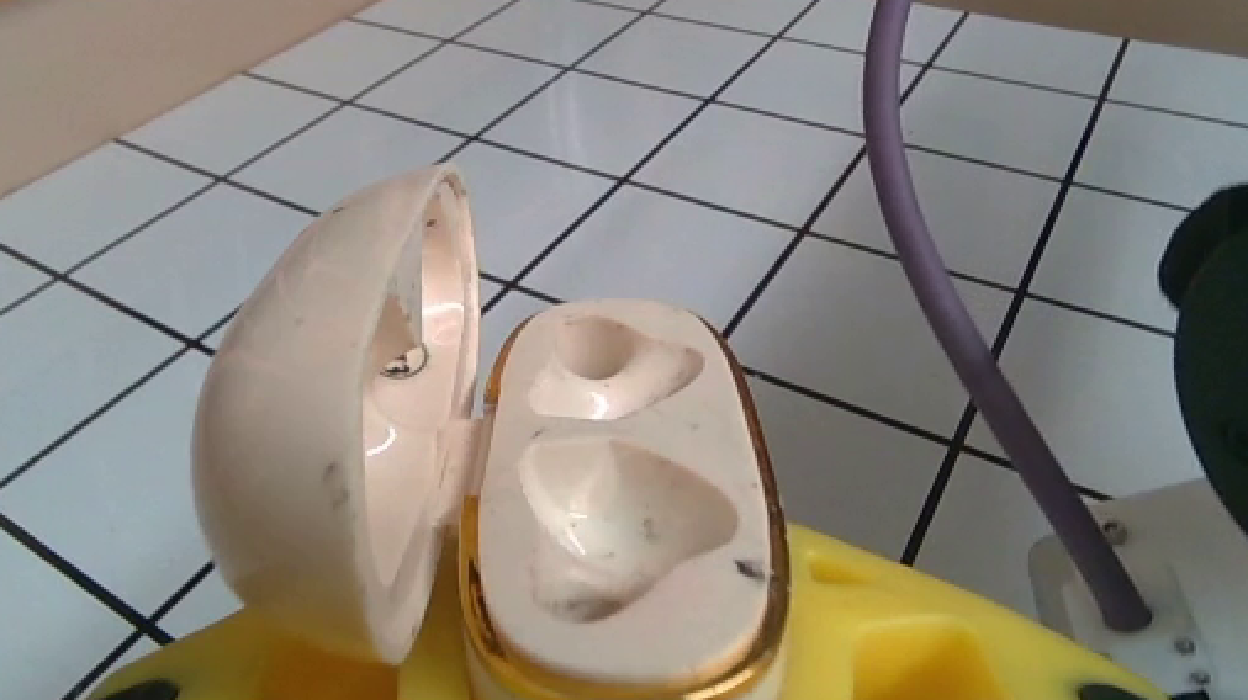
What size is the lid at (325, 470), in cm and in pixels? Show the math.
Real size: about 3.4 cm
Opposite edges: (293, 632), (383, 182)
Apparent size = sqrt((383 - 293)^2 + (632 - 182)^2) = 459 px
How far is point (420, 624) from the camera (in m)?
0.070
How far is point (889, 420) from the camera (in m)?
0.365
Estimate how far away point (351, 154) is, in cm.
55.3
